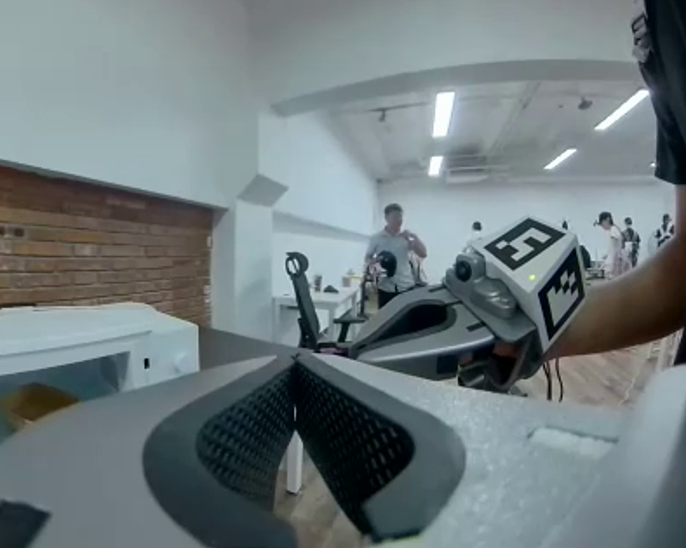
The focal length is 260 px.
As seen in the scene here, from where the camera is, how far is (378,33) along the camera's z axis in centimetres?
109.4

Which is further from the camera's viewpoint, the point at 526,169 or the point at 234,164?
the point at 526,169

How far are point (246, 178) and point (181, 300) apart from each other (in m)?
0.776

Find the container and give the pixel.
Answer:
(39, 402)

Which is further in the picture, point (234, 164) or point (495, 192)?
point (495, 192)

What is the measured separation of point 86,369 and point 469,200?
6174 millimetres

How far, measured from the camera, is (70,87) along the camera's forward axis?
0.466m

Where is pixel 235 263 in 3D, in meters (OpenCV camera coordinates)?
(-0.614, -0.047, 1.444)

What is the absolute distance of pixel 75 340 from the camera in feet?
0.997

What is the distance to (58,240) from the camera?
637 mm

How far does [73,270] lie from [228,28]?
5.496ft

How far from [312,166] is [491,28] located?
1957mm

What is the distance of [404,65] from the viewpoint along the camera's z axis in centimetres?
110.0

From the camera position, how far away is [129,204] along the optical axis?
2.987 feet

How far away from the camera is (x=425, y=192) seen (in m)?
5.535

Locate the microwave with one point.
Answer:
[72,340]

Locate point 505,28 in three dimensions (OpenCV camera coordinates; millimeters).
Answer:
(913, -1186, 915)

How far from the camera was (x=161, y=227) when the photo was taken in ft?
3.603

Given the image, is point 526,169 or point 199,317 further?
point 526,169
